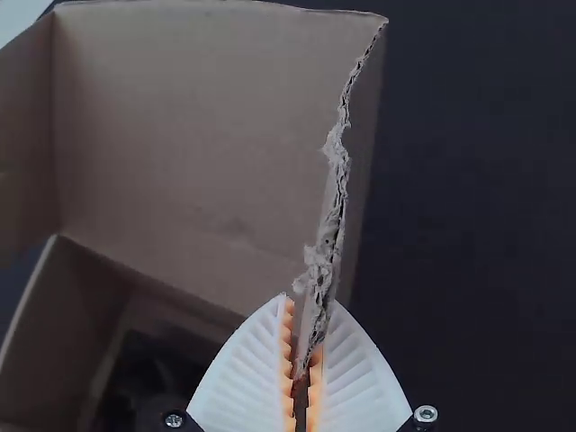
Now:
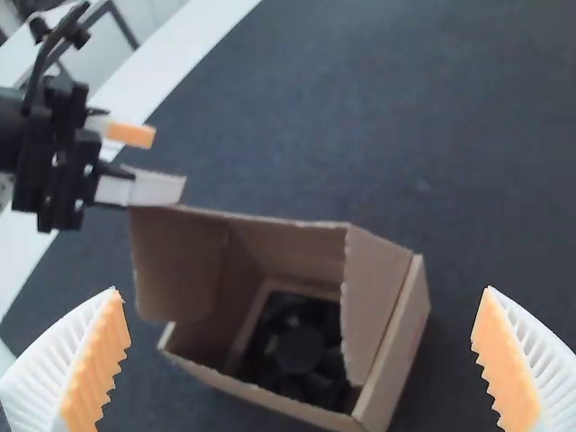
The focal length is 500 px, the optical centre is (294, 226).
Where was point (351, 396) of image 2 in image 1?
out of view
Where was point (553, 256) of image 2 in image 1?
[506, 320]
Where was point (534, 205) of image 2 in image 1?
[480, 229]
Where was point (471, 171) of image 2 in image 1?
[379, 166]
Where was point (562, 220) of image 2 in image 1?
[525, 258]
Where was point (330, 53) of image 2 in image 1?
out of view
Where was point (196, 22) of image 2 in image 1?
out of view
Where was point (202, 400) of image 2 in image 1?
out of view
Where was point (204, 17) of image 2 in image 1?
out of view
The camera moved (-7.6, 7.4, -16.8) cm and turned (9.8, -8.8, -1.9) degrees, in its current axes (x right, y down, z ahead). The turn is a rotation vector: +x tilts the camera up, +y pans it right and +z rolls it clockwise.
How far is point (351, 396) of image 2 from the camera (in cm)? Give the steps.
In image 1: out of view, so can't triangulate
Depth ≈ 38.2 cm
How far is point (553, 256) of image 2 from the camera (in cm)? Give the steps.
In image 1: (506, 320)
Lens distortion: too large to triangulate
Depth ≈ 39.4 cm
